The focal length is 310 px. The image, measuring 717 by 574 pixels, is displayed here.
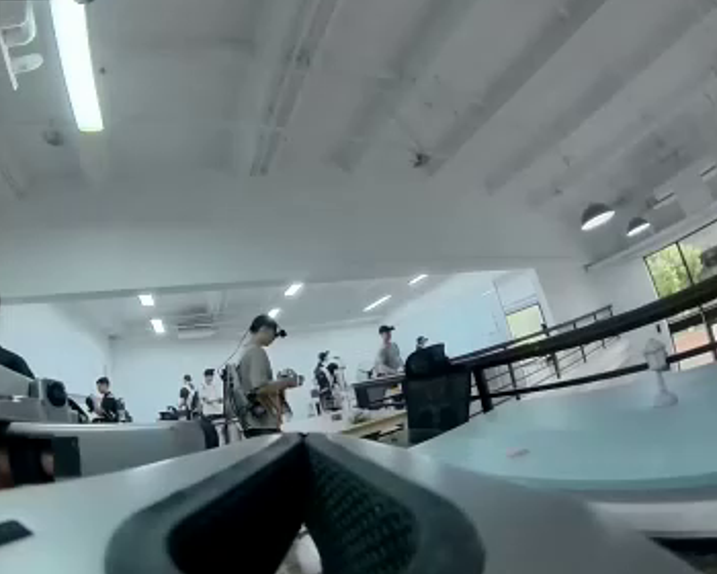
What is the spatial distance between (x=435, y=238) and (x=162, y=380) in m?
5.371

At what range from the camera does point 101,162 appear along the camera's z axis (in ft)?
6.557

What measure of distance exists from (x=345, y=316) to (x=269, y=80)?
445.9cm

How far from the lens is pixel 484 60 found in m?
2.816

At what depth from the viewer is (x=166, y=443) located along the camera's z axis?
11.4cm

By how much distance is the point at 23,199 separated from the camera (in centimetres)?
193.7

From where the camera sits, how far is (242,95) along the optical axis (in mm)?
2273

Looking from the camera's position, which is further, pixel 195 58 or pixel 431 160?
pixel 431 160

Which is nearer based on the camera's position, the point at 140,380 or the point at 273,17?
the point at 273,17

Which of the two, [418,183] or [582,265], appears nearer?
[418,183]

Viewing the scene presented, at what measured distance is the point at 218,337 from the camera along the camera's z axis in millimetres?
5767

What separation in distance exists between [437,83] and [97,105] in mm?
3159

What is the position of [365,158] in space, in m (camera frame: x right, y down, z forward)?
(0.118, -1.605, 3.743)

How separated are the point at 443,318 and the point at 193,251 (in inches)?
192.41

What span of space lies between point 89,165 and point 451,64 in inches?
141.93

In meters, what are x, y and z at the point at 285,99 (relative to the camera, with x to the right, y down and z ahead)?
(-0.576, -1.594, 2.324)

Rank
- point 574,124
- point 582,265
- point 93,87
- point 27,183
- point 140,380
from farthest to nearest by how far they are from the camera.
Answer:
point 582,265 → point 140,380 → point 574,124 → point 27,183 → point 93,87

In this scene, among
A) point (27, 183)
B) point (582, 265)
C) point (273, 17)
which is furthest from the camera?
point (582, 265)

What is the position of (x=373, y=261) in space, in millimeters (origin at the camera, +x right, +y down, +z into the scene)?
(185, -300, 3674)

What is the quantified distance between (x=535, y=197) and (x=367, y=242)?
4.106 m

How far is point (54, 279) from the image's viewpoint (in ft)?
6.461

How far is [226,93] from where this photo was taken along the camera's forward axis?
2202 millimetres

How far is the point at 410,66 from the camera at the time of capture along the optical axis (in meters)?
2.612
